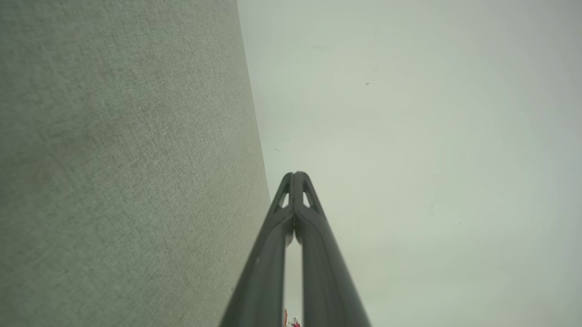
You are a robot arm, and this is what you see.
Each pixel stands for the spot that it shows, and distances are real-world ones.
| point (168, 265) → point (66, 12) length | 19 centimeters |
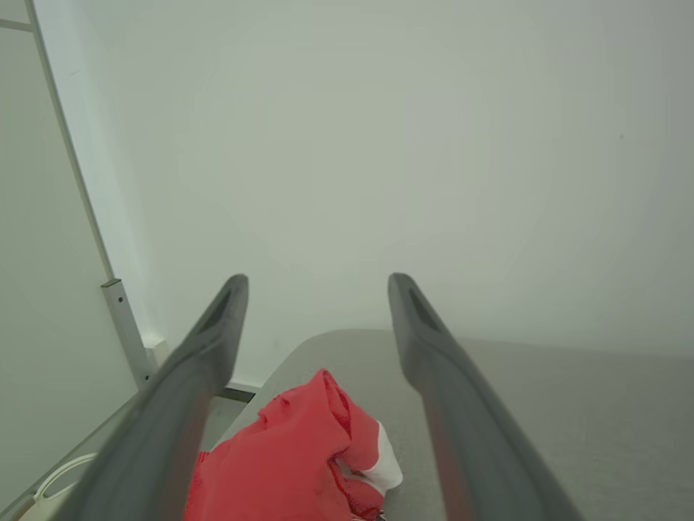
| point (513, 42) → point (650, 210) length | 30 centimeters |
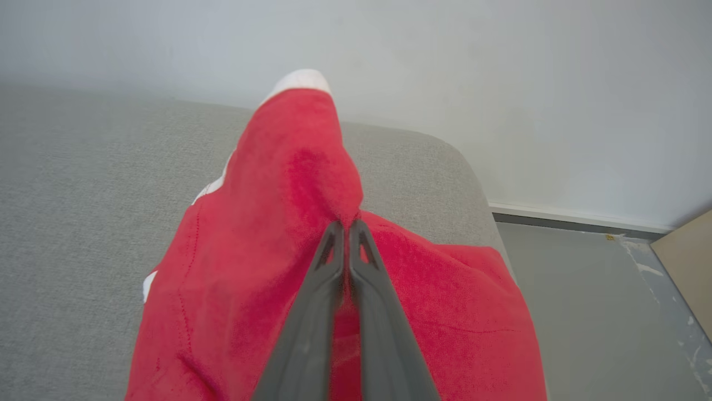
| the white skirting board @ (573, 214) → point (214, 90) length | 82 centimeters |
